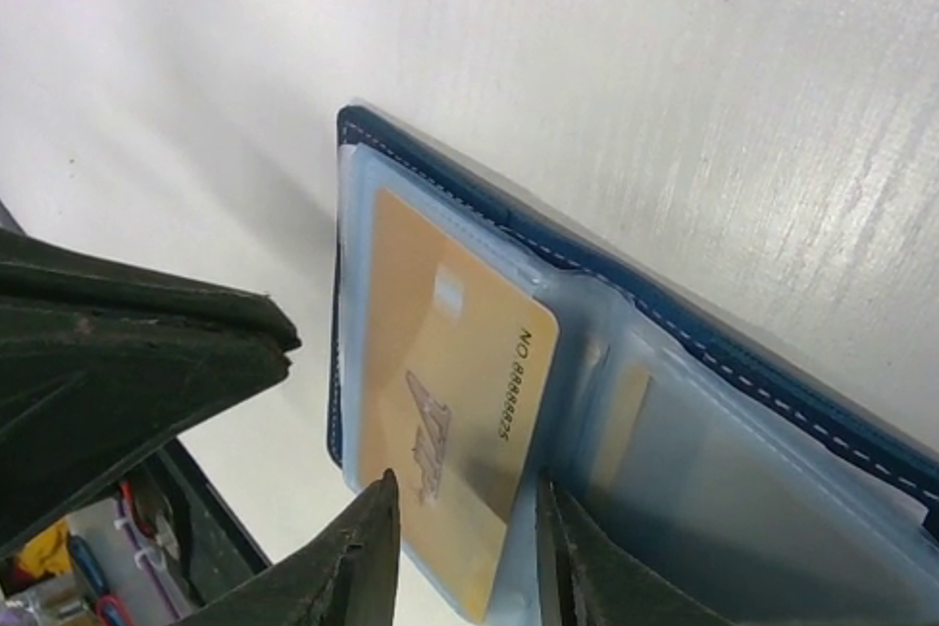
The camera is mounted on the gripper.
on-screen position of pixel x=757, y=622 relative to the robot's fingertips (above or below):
Below.
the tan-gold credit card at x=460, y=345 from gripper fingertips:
0.030 metres.
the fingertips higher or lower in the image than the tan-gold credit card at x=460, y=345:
Lower.
